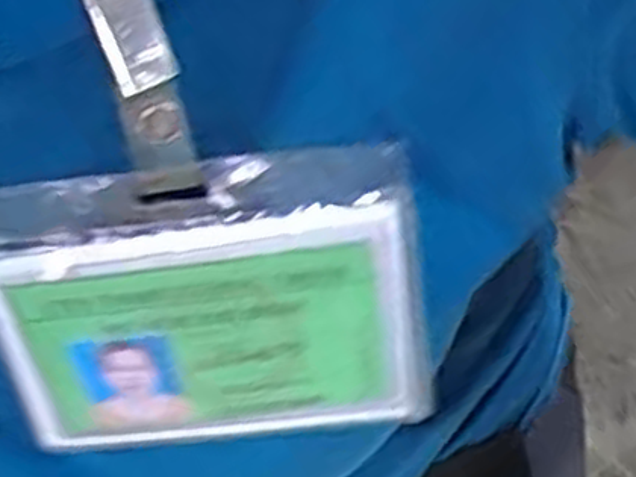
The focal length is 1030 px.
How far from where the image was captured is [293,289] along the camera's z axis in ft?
0.77

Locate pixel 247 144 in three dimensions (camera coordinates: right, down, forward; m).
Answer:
(-0.014, -0.019, 0.211)

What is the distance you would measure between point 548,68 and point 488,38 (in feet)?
0.05

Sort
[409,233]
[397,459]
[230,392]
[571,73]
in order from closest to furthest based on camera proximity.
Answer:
[571,73] → [409,233] → [230,392] → [397,459]

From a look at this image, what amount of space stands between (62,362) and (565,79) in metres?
0.13

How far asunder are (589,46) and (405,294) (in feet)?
0.23

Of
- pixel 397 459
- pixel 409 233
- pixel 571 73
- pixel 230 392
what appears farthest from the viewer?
pixel 397 459

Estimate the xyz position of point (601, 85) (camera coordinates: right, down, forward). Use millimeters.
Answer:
(58, -31, 208)

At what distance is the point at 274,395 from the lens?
253 mm

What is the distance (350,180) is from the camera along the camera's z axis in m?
0.22

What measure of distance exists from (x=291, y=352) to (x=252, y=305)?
0.02 m

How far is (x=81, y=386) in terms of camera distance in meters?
0.25

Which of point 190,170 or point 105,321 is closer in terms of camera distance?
point 190,170

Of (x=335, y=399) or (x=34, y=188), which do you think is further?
(x=335, y=399)

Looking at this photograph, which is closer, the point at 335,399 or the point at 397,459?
the point at 335,399

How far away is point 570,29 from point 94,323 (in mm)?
124

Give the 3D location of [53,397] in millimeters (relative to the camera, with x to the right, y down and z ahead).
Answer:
(-64, 39, 252)

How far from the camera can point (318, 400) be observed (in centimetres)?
25.4

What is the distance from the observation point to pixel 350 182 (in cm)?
21.9

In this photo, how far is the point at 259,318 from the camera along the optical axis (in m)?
0.24

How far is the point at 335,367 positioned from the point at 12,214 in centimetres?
8.3

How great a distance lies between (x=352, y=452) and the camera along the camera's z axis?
30.6 centimetres

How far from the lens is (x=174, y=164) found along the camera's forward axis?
0.21 meters
